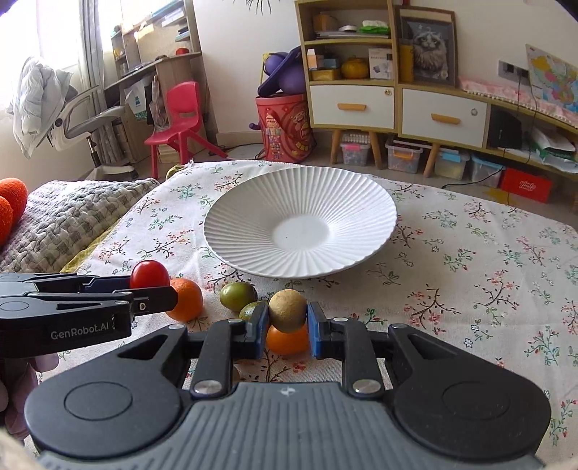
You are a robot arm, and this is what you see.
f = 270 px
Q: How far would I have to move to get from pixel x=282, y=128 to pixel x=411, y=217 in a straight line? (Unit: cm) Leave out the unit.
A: 101.0
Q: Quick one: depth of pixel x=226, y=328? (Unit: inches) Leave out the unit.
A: 3.5
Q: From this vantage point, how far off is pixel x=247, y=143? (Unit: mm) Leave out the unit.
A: 1586
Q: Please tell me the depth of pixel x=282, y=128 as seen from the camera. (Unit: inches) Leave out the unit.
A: 46.2
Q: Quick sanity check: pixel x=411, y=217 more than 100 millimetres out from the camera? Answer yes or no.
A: yes
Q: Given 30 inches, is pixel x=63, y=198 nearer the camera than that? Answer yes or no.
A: yes
